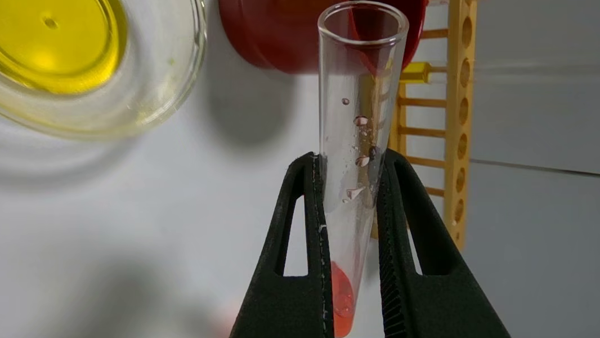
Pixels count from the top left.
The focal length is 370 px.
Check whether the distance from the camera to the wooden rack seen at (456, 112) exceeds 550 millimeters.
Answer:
no
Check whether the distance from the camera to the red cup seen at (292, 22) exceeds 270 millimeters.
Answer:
no
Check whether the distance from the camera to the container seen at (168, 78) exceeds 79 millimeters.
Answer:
yes
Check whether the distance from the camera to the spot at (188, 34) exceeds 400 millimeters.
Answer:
no
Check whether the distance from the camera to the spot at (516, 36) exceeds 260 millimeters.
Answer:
yes
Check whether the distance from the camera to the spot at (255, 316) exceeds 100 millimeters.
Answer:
no
